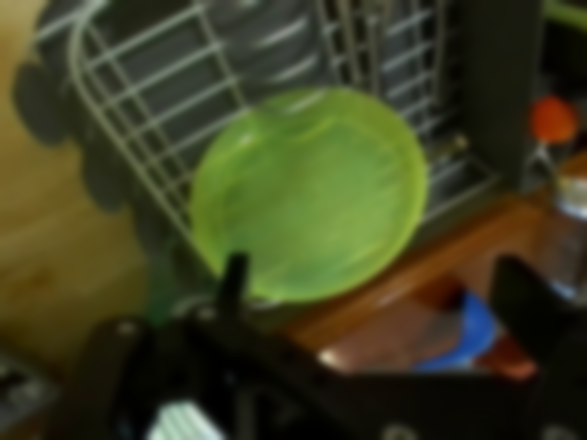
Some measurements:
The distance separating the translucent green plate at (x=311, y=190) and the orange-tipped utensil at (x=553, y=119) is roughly 19.7 centimeters.
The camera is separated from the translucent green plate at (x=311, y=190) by 36.5 centimeters.
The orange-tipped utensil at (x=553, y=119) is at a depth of 35.5 centimeters.
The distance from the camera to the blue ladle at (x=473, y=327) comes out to 49.5 centimeters.
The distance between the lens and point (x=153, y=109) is 35.2 centimeters.
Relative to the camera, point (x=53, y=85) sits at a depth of 27.0 centimeters.
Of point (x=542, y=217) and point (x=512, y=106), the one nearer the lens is point (x=512, y=106).
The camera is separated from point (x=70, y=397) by 8.5 centimeters.
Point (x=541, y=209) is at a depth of 49.6 centimeters.
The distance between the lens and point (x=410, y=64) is 43.4 centimeters.
